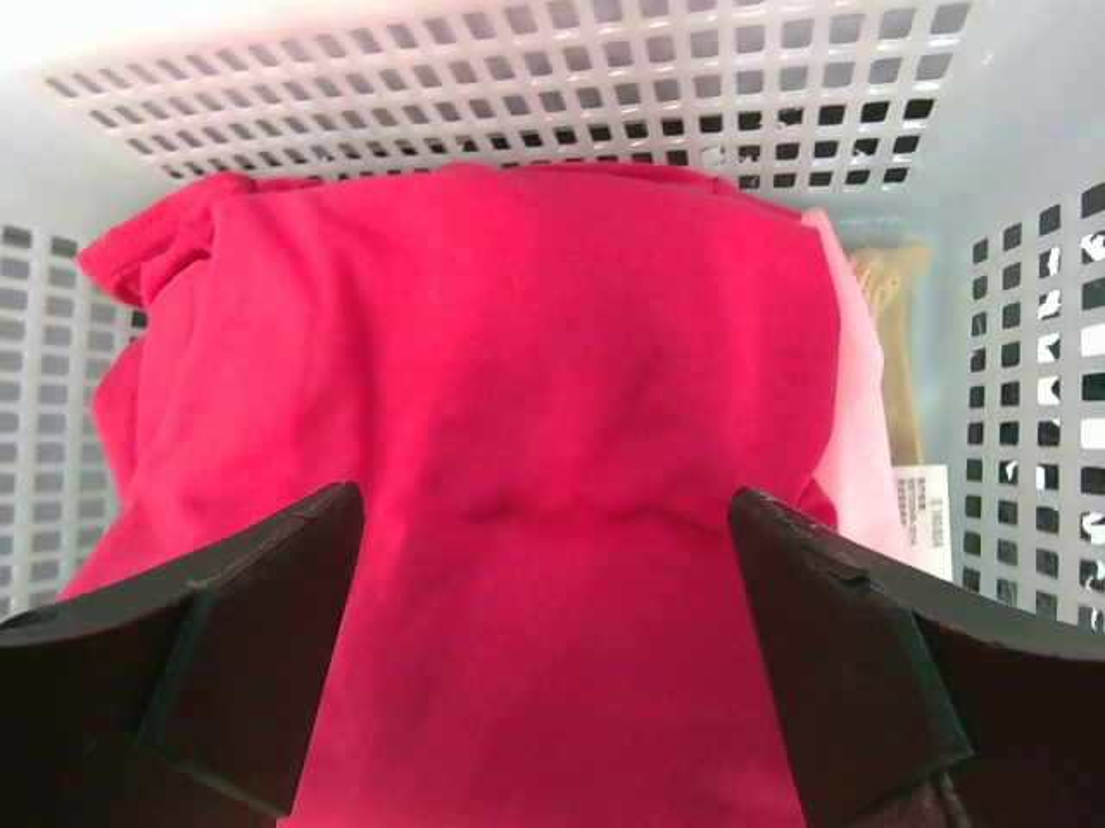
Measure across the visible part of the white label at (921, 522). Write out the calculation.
True size: about 1.1 cm
Opposite edges: (904, 524), (949, 521)
Size in the image = sqrt((949 - 904)^2 + (524 - 521)^2) = 45 px
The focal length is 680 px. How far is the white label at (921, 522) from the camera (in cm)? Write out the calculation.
Depth = focal length * true size / size in the image = 680 * 1.1 / 45 = 16.6 cm
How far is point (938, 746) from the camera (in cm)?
7.2
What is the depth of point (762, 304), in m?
0.176
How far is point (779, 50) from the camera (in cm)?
15.7
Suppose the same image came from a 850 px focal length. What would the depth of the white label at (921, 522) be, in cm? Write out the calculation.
Depth = focal length * true size / size in the image = 850 * 1.1 / 45 = 20.8 cm
